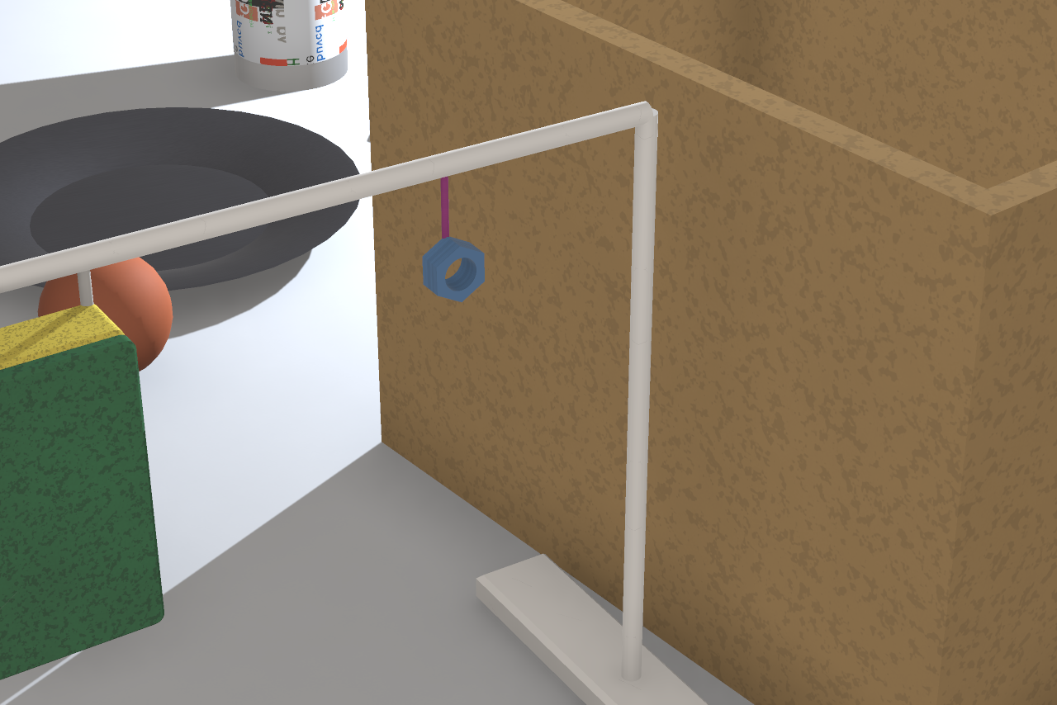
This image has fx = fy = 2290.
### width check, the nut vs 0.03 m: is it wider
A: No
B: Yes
A

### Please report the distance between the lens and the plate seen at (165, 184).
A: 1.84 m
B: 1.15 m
B

